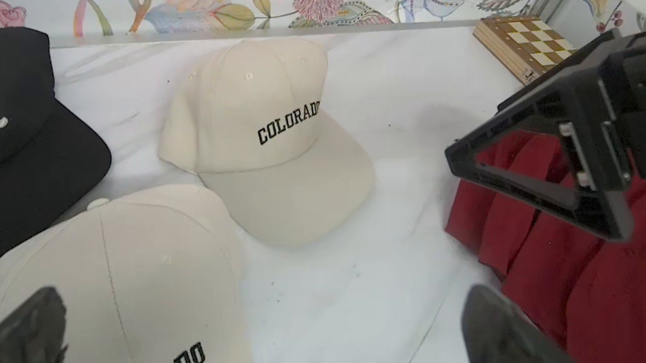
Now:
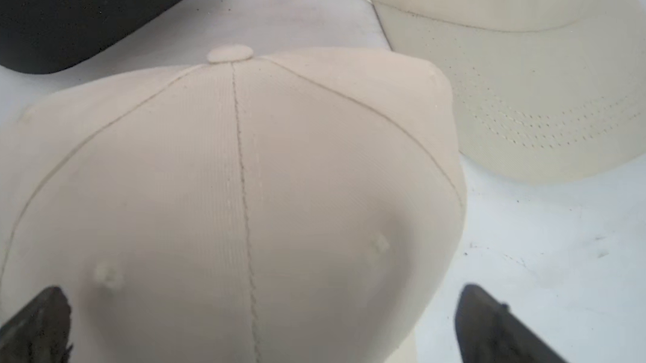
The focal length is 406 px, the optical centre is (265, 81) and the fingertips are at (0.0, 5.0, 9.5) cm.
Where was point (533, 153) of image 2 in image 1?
[299, 227]
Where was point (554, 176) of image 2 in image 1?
[313, 236]
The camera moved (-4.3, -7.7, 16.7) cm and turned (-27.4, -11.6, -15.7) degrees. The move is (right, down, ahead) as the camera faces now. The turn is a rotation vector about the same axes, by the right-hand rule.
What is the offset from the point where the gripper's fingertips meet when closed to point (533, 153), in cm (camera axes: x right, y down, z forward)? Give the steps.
In image 1: (299, 227)
Lens distortion: small
Without the rotation = (299, 227) rotated by (27.4, 11.6, 15.7) degrees = (367, 45)
Shift in x = 367 − 533 = -166 px
Pixels from centre = 367 − 265 = 102 px
Depth = (focal length × move right − pixels from centre × move ahead) / shift = (406 × (-4.3) − 102 × 16.7) / (-166) = (-1745.8 − 1703.4) / (-166) = -3449.2 / (-166) = 20.8 cm
Right of the camera ≈ 13.7 cm
Down from the camera ≈ 3.5 cm
From the fingertips = (right, down, depth) − fingertips = (13.7, 3.5, 20.8) − (0.0, 5.0, 9.5) = (13.7, -1.5, 11.3) cm
Between the fingers? no
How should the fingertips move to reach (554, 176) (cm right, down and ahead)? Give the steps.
In image 1: (313, 236)
Lens distortion: small
Without the rotation = (313, 236) rotated by (27.4, 11.6, 15.7) degrees = (377, 56)
Shift in x = 377 − 554 = -177 px
Pixels from centre = 377 − 265 = 112 px
Depth = (focal length × move right − pixels from centre × move ahead) / shift = (406 × (-4.3) − 112 × 16.7) / (-177) = (-1745.8 − 1870.4) / (-177) = -3616.2 / (-177) = 20.4 cm
Right of the camera ≈ 14.6 cm
Down from the camera ≈ 4.5 cm
From the fingertips = (right, down, depth) − fingertips = (14.6, 4.5, 20.4) − (0.0, 5.0, 9.5) = (14.6, -0.5, 10.9) cm
Between the fingers? no
